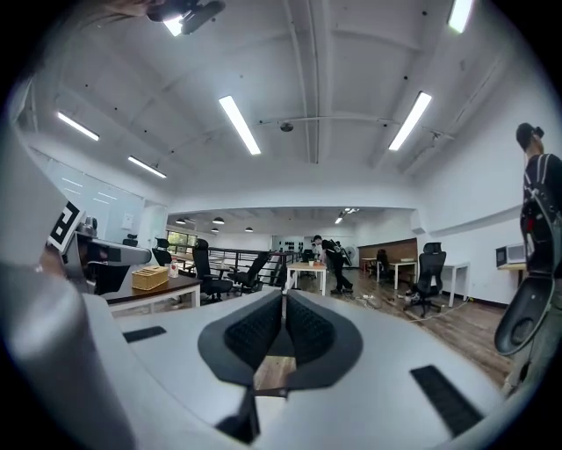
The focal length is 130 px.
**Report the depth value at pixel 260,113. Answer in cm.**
217.0 cm

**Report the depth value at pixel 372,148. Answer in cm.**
250.9 cm

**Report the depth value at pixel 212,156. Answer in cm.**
354.0 cm

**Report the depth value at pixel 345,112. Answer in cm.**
183.6 cm

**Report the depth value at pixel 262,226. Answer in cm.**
568.8 cm

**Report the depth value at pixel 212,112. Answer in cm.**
211.9 cm

